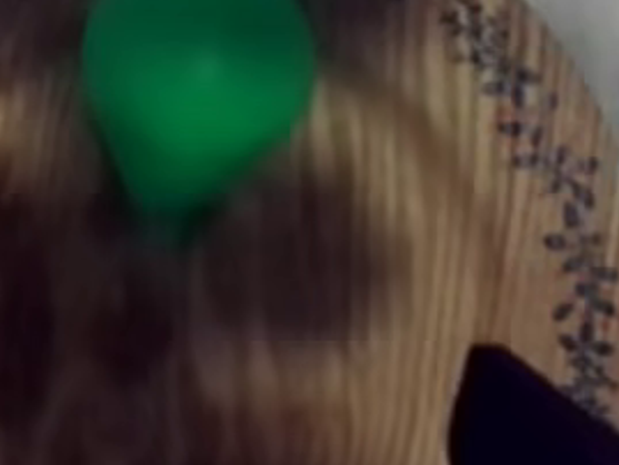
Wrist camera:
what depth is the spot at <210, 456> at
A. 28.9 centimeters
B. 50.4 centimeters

A.

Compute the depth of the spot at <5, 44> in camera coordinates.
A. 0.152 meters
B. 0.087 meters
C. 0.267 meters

C.

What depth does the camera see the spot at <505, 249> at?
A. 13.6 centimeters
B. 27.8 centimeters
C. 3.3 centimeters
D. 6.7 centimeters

B.

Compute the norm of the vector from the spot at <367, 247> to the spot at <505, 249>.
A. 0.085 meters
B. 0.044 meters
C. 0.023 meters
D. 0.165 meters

B.

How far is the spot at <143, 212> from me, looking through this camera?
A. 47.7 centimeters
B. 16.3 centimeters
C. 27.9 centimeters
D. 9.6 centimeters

C.

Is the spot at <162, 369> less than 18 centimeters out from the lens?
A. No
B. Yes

A.

